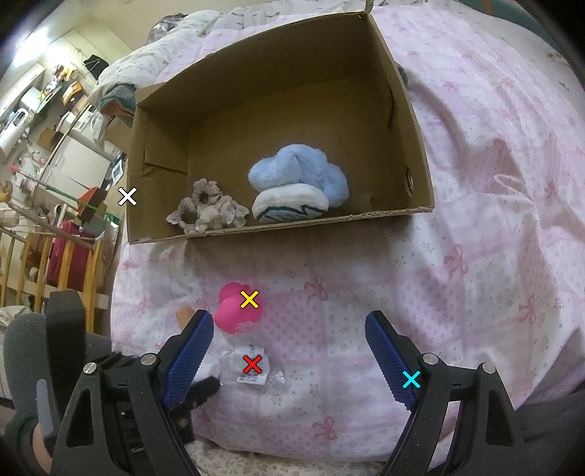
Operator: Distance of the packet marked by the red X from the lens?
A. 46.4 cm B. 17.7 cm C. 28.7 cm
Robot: B. 17.7 cm
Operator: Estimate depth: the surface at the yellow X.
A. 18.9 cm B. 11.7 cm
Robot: A. 18.9 cm
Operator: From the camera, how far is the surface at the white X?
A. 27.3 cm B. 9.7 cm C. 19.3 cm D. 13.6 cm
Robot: C. 19.3 cm
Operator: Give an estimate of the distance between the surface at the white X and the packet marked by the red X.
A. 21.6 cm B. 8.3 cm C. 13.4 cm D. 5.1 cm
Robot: A. 21.6 cm
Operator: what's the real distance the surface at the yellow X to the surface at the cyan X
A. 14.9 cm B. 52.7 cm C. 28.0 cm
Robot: A. 14.9 cm
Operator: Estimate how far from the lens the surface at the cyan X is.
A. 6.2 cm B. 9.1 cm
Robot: A. 6.2 cm
